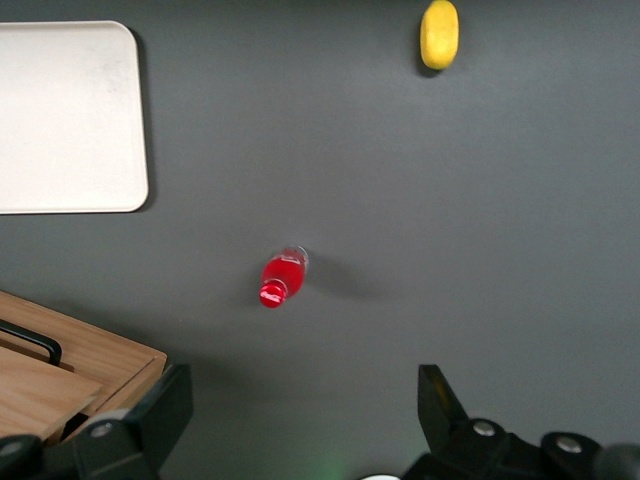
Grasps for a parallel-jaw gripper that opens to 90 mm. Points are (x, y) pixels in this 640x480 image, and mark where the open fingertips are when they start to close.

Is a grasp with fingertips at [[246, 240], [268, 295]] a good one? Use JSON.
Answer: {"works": false, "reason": "finger_hits_object"}

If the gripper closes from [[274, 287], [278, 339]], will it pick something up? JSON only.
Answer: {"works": false, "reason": "finger_hits_object"}

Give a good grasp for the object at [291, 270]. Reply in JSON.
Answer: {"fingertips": [[250, 276], [303, 291]]}

